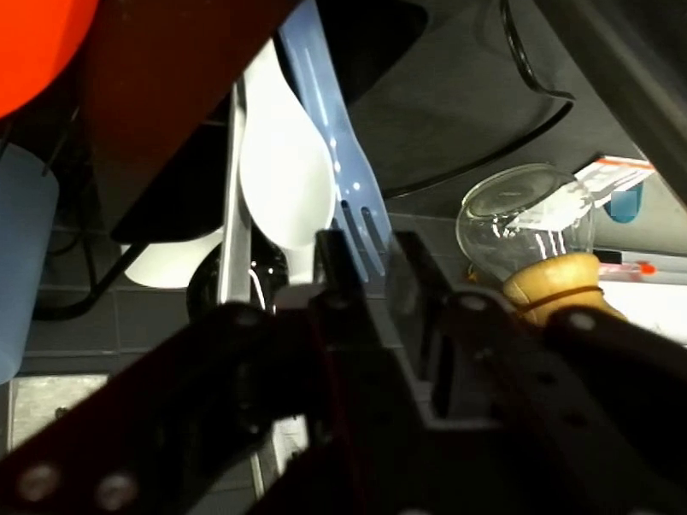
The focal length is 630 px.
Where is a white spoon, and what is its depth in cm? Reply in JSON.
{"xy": [289, 189], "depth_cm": 19.5}
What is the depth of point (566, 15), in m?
0.30
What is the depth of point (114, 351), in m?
0.43
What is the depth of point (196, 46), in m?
0.20
